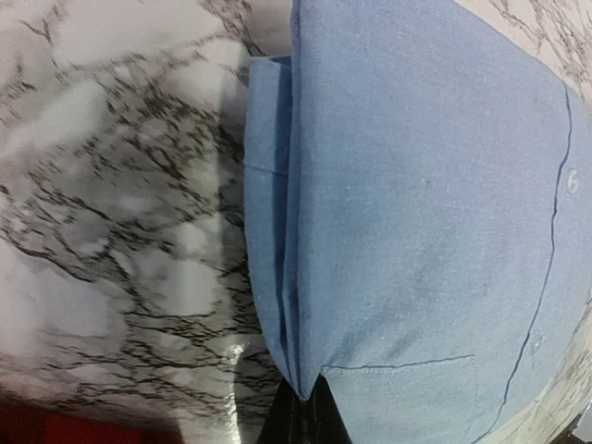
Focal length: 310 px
Input: The surface at (381, 258) — depth in centimetres?
Output: 11.3 centimeters.
Input: Is it the surface at (519, 200) or the surface at (258, 351) that's closer to the camera?
Output: The surface at (258, 351).
Input: Determine the distance from the blue shirt @ (416, 231) to the surface at (258, 351). Report lengths in centimetres.
Output: 7.8 centimeters.
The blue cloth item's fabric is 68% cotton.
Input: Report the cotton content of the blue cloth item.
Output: 68%
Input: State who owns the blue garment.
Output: Can't tell from the photo
Input: What's the depth of the blue shirt @ (416, 231) in this frame in centimetres?
Output: 11.8 centimeters.
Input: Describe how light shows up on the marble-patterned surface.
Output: The surface is shiny and shows pale reflections and bright glints.
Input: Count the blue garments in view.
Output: One blue garment
